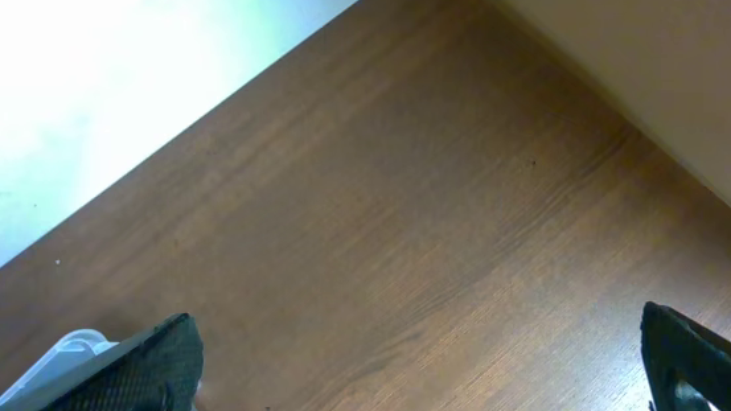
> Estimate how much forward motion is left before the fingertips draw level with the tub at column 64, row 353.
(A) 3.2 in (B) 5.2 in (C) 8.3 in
(C) 8.3 in
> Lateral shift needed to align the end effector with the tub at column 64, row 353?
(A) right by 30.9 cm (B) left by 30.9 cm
(B) left by 30.9 cm
